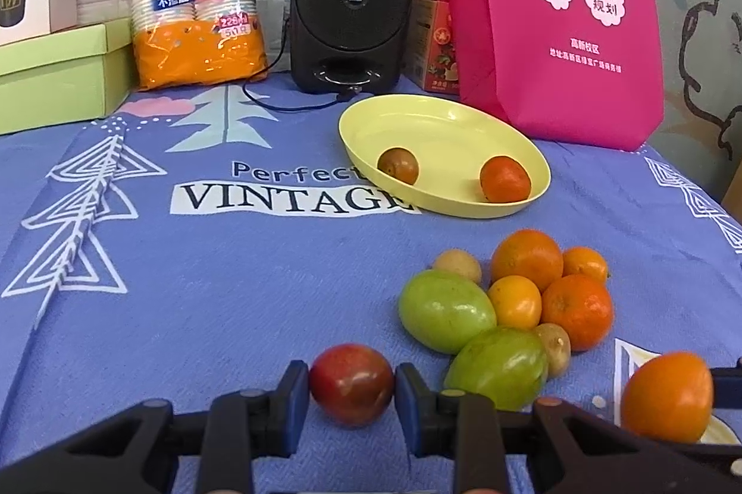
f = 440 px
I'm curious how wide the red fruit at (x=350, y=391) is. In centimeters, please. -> About 2.8 cm across.
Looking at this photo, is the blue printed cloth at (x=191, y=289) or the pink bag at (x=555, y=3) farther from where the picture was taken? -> The pink bag sits farther back.
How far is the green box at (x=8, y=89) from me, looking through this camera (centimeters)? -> Roughly 31.7 cm.
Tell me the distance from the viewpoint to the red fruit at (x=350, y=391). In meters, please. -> 0.144 m or so.
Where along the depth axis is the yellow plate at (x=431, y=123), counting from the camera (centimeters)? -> Approximately 42.6 cm.
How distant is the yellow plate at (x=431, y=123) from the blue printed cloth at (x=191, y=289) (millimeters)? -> Somewhere around 303 mm.
